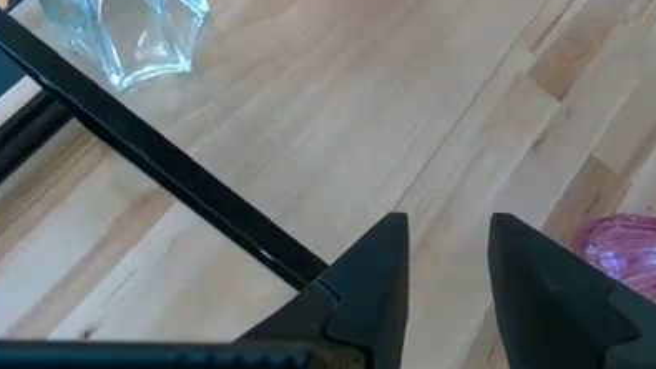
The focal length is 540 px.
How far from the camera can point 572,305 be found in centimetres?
6.7

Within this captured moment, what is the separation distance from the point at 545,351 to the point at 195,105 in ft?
0.707

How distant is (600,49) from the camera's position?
1.440ft

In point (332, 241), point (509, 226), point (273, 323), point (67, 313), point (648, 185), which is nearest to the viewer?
point (273, 323)

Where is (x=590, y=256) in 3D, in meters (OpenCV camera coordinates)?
(0.197, 0.055, 0.385)

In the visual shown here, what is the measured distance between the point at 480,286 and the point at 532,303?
33.3cm

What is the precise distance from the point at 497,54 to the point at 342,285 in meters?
0.234

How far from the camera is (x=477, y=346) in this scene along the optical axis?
1.277 ft

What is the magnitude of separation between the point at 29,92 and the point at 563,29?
41.8 centimetres

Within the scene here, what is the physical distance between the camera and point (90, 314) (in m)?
0.382

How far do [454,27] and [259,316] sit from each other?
0.234 metres

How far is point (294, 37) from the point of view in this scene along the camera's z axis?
0.270 m

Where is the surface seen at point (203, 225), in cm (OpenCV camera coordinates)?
(-8.5, 2.8, 39.6)

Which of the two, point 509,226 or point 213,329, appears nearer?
point 509,226

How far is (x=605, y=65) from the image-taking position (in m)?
0.436

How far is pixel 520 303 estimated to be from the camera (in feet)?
0.279

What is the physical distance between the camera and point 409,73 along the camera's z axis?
0.270 meters

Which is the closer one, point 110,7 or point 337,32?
point 110,7

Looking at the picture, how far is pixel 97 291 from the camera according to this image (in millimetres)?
385

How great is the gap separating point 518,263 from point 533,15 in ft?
0.779

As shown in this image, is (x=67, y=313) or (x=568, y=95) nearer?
(x=67, y=313)

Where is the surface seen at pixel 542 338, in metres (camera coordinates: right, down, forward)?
(0.031, 0.022, 0.076)

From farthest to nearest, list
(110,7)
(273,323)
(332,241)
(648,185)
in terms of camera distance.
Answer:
(648,185)
(332,241)
(110,7)
(273,323)
